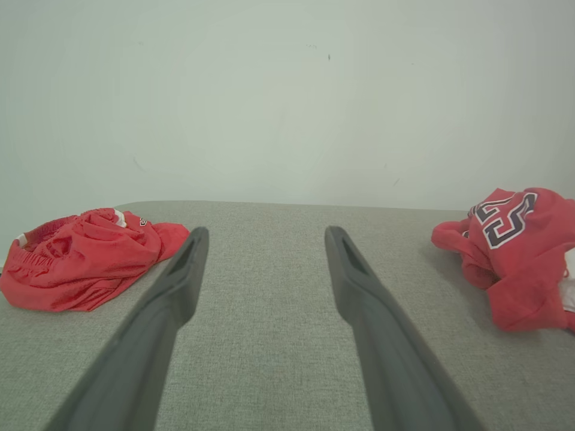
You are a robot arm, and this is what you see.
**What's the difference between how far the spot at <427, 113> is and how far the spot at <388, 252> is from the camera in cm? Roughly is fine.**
It's 26 cm deeper.

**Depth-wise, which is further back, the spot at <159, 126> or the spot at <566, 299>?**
The more distant is the spot at <159, 126>.

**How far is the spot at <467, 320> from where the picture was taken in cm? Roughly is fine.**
Close to 28 cm.

